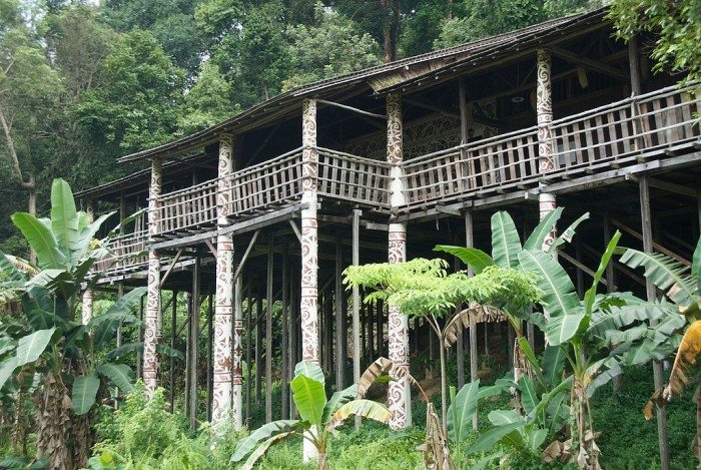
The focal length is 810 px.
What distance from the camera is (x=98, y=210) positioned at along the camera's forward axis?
1128 inches

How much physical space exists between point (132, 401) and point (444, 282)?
22.3ft

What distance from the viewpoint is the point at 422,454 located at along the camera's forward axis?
11312mm

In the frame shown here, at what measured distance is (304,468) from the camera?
1238 centimetres

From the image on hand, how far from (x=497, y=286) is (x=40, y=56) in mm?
27427

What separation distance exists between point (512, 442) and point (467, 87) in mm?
8365

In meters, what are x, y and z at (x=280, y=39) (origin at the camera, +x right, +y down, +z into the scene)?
(-2.80, -7.85, 32.75)

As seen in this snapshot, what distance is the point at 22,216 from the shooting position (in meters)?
13.8

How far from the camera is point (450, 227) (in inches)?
651

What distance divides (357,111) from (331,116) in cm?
292

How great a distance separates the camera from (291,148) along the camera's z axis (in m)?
19.5

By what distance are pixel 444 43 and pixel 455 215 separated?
51.9 feet

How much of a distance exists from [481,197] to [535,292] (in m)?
4.08

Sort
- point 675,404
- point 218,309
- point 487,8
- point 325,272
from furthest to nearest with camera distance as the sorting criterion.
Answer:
1. point 487,8
2. point 325,272
3. point 218,309
4. point 675,404

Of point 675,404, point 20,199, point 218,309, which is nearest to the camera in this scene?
point 675,404

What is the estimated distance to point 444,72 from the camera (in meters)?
13.8

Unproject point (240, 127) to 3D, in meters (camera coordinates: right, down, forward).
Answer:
(-2.21, -2.16, 16.41)

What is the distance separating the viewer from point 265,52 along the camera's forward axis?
32.5 m

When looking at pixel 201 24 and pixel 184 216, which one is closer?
pixel 184 216

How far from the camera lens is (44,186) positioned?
3325 cm

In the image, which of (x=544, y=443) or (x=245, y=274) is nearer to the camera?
(x=544, y=443)

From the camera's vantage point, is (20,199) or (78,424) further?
(20,199)

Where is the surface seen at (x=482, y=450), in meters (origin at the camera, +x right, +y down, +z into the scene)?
(1.69, 2.77, 10.46)
